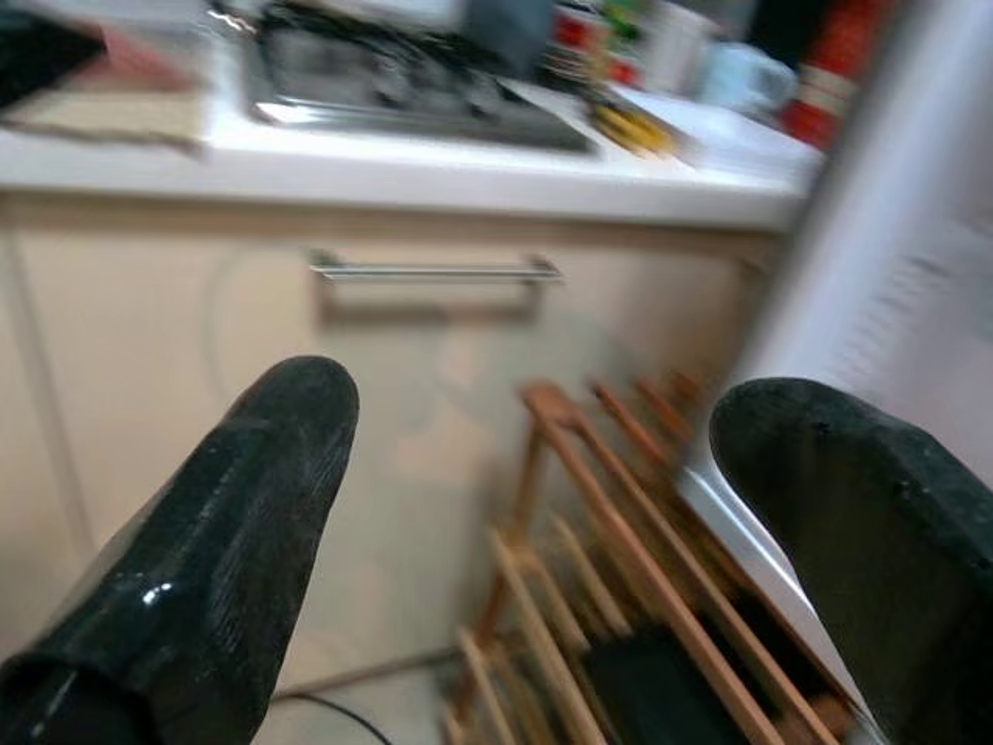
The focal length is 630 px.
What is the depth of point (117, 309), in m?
0.427
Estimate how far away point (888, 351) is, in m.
0.384
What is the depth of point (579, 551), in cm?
55.7
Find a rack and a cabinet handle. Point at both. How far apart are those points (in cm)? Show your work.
Rack: at (632, 559), depth ≈ 40.1 cm
Cabinet handle: at (536, 270), depth ≈ 50.6 cm
Offset in the image plane ≈ 20.7 cm
Depth offset = 50.6 - 40.1 = 10.5 cm
Straight-line distance = √(offset in the image plane² + depth offset²) = √(20.7² + 10.5²) = 23.2 cm
